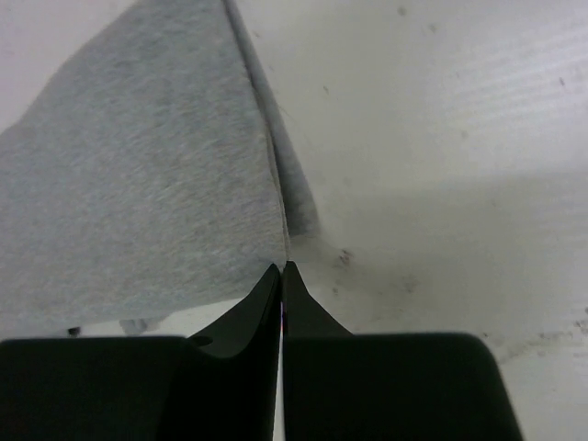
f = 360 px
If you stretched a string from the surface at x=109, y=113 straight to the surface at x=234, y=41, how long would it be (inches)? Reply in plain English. Going straight from the surface at x=109, y=113 to the surface at x=234, y=41 covers 4.0 inches.
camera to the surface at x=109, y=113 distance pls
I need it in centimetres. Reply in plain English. The surface at x=109, y=113 has a depth from the camera of 23.0 centimetres.
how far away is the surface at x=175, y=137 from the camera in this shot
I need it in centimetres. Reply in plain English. From where the picture was taken, the surface at x=175, y=137 is about 20.8 centimetres away.
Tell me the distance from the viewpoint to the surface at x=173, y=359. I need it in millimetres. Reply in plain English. The camera sees the surface at x=173, y=359 at a depth of 33 millimetres.
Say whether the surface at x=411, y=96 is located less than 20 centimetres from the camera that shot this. yep
